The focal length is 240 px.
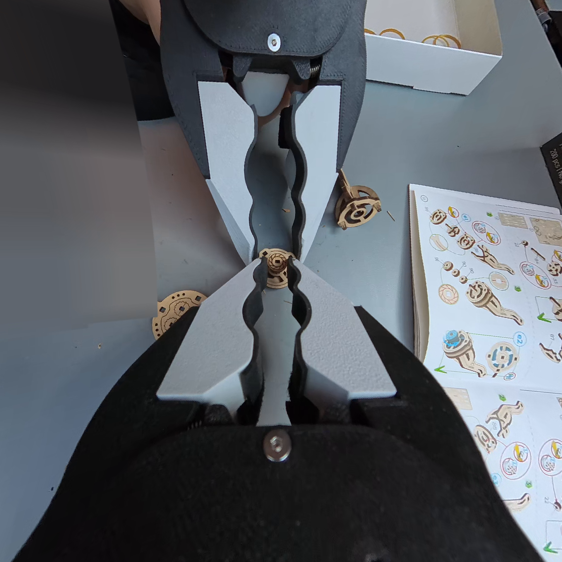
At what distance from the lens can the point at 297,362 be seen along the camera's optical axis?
0.07 meters

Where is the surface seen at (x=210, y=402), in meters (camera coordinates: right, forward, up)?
(-0.019, 0.063, -0.033)

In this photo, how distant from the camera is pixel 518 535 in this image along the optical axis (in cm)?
4.2

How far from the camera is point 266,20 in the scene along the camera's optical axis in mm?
99

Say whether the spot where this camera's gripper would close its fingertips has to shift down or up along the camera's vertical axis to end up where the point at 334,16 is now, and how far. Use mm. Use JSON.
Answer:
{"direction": "up", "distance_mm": 102}

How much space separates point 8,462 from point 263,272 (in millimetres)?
178

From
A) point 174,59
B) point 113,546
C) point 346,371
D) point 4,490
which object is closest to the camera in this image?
point 113,546

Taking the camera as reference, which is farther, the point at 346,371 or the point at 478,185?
the point at 478,185

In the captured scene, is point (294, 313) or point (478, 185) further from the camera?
point (478, 185)

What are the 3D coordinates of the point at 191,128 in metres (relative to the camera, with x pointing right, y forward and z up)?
(-0.043, 0.113, 0.073)

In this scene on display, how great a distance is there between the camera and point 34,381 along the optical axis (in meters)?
0.14

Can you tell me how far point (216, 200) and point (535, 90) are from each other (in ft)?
1.16

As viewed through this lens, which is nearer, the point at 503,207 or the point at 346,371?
the point at 346,371

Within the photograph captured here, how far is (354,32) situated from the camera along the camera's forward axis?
11.0cm

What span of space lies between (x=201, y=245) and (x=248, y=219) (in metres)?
0.05

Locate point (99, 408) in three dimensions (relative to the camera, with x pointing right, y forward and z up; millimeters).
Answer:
(-47, 61, -33)

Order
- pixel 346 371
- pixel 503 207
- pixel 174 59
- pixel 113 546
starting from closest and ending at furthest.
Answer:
pixel 113 546 → pixel 346 371 → pixel 174 59 → pixel 503 207

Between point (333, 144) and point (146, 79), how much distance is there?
0.15 meters

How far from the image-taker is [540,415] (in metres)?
0.16

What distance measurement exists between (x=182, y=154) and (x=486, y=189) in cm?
26.1

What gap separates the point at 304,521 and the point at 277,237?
0.516ft

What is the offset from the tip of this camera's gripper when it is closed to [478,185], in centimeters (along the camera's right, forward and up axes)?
(17.7, 5.6, 7.2)

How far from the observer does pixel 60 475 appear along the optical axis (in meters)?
0.13

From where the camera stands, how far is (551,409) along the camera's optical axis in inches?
6.54

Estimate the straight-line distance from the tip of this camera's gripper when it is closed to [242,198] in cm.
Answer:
4.4

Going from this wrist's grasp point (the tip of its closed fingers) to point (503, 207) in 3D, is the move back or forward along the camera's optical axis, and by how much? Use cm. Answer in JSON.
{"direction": "forward", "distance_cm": 5.2}

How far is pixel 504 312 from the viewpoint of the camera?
6.56 inches
